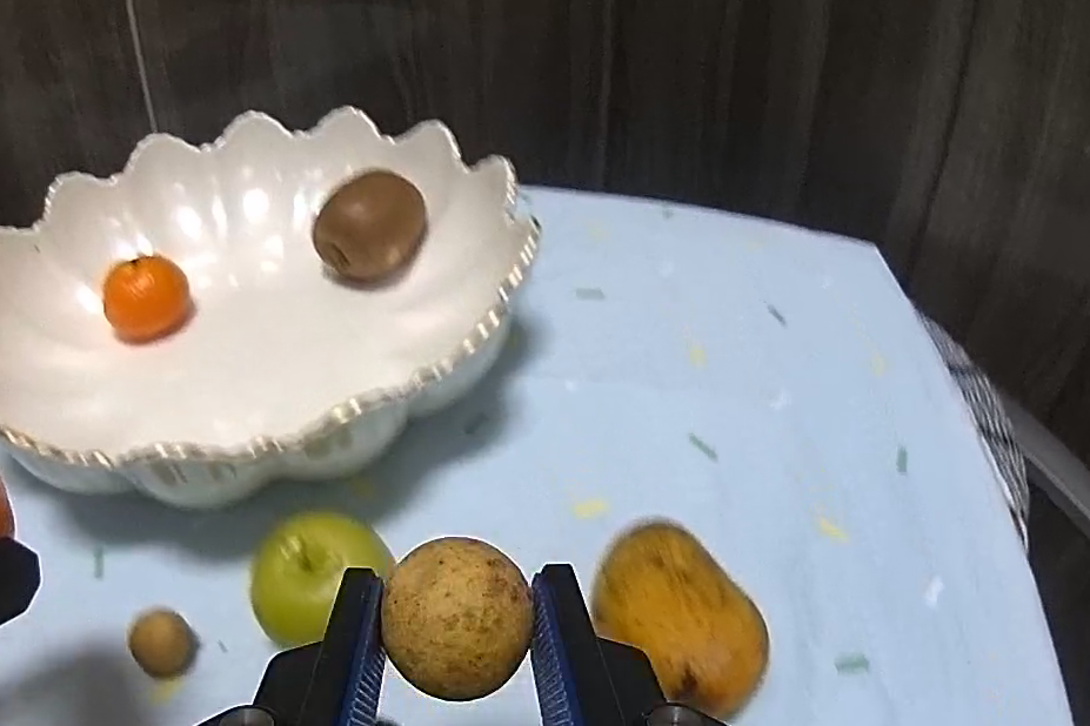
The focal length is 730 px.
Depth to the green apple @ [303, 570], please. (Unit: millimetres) ~211 millimetres
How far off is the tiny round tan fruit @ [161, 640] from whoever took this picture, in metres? ~0.217 metres
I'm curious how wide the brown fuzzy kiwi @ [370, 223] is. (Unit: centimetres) ~5.5 centimetres
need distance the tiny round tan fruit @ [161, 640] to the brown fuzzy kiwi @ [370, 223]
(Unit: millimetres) ~223 millimetres
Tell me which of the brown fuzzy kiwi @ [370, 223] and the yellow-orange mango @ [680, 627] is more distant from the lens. The brown fuzzy kiwi
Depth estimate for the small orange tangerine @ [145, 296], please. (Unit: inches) ~13.1 inches
